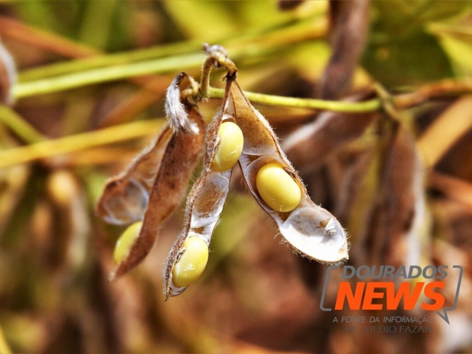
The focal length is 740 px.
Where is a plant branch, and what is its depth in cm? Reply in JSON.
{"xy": [304, 101], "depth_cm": 16.0}
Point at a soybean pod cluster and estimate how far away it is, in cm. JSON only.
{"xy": [212, 187], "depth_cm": 14.9}
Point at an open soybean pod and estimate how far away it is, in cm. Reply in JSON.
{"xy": [200, 211], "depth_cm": 14.9}
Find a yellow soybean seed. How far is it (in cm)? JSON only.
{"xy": [191, 262], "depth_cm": 14.5}
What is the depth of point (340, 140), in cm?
19.8
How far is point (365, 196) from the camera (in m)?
0.222
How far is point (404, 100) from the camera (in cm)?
19.6
